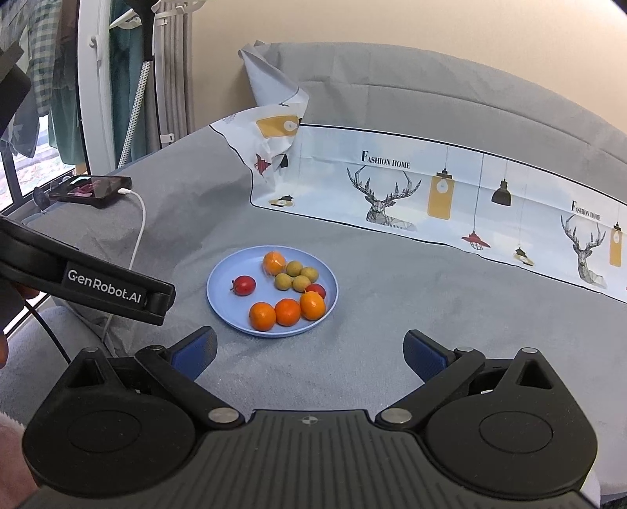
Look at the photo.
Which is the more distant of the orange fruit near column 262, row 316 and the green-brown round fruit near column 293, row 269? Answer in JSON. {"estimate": "green-brown round fruit"}
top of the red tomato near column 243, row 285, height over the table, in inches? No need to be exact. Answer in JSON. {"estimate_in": 1}
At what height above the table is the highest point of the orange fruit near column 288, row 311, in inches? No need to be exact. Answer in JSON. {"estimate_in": 1}
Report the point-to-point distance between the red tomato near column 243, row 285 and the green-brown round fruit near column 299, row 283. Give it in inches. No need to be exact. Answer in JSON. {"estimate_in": 3}
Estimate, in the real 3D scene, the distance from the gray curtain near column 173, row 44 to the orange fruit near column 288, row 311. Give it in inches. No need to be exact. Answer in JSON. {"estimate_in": 40}
